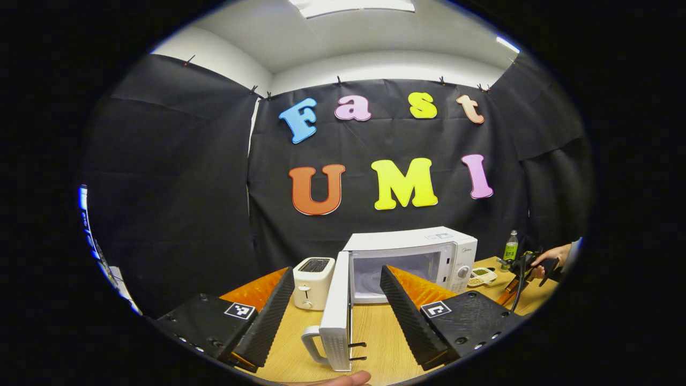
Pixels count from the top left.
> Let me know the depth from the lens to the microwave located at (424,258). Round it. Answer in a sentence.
Looking through the camera, the microwave located at (424,258) is about 19 in away.
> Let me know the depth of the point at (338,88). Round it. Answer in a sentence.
Looking through the camera, the point at (338,88) is about 38 in away.
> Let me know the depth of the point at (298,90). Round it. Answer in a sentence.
Looking through the camera, the point at (298,90) is about 40 in away.
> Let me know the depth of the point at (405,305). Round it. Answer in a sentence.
Looking through the camera, the point at (405,305) is about 3 in away.
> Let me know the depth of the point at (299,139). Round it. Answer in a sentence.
Looking through the camera, the point at (299,139) is about 38 in away.
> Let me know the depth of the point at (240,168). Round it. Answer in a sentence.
Looking through the camera, the point at (240,168) is about 33 in away.
